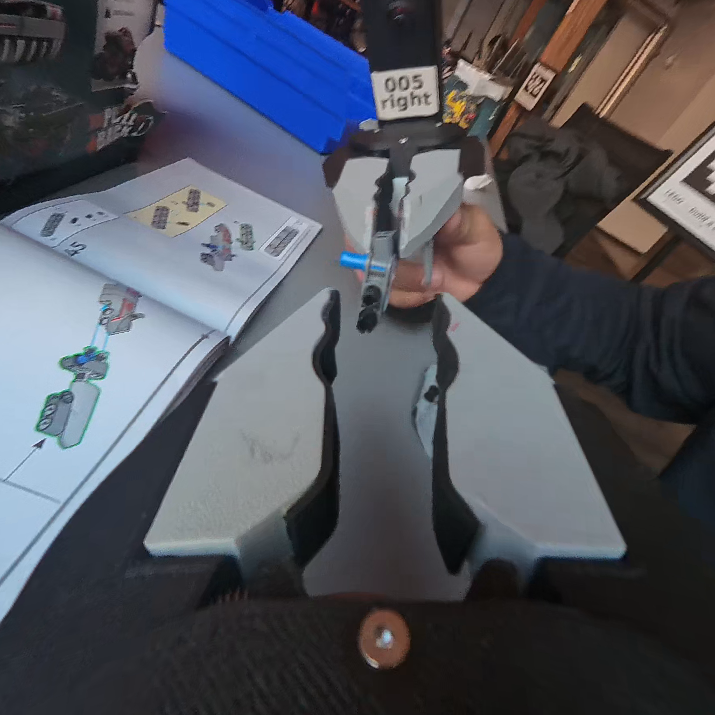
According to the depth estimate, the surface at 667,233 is 169.6 inches from the camera.
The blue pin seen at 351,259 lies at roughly 5.3 inches from the camera.
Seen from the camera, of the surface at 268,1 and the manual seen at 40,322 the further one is the surface at 268,1.
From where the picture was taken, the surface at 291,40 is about 19.0 inches away.
